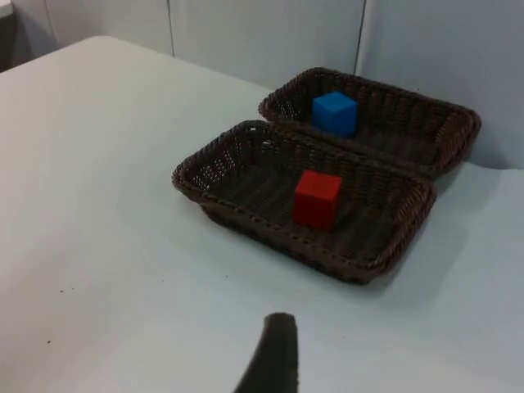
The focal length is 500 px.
Can I get the width of the red cube located at <317, 191>?
a. 0.01 m
b. 0.02 m
c. 0.05 m
c.
What is the direct line distance between the blue cube located at <336, 110> and the red cube located at <317, 191>?
a. 0.10 m
b. 0.19 m
b.
